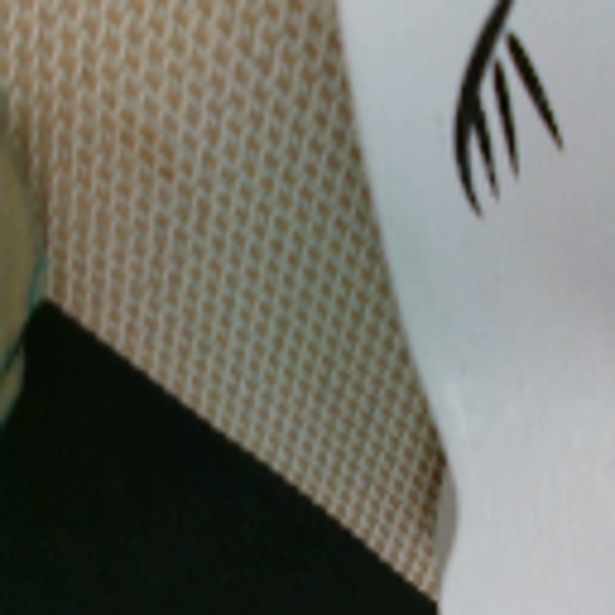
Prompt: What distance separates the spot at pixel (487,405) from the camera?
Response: 70 mm

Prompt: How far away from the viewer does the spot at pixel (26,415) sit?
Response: 94 mm

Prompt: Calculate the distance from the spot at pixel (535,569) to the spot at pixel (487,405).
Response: 21 mm

